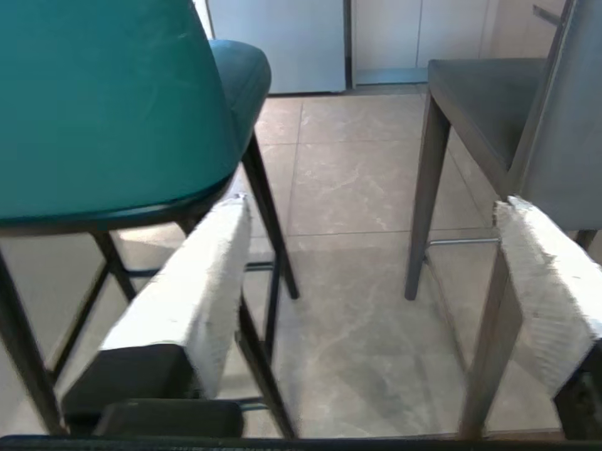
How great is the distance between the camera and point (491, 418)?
736 millimetres

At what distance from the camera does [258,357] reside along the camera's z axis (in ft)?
2.017

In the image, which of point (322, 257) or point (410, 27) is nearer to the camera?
point (322, 257)

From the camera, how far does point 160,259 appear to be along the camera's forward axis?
3.882 feet

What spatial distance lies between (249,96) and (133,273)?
23.66 inches

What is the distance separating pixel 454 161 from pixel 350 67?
0.844 meters

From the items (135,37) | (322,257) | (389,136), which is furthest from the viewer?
(389,136)

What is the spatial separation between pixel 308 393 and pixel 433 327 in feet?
1.050

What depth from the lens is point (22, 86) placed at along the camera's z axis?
1.033ft

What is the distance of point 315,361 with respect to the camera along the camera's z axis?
872 mm

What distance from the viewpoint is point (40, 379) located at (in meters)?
0.627

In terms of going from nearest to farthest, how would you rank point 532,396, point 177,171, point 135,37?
1. point 135,37
2. point 177,171
3. point 532,396

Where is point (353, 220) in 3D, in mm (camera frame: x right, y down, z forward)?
(165, -14, 1245)

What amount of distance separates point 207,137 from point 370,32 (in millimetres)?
1797

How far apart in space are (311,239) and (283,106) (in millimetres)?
1009

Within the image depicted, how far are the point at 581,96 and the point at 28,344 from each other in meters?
0.710

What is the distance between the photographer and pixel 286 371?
86.1cm

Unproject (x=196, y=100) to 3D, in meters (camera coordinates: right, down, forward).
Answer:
(-0.089, -0.109, 0.365)

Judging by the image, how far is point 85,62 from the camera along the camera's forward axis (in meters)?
0.305

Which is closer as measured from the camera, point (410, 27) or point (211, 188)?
point (211, 188)

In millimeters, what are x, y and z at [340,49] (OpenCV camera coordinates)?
(192, -831, 1912)

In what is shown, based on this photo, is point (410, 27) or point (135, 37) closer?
point (135, 37)

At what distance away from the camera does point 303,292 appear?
1.032 metres
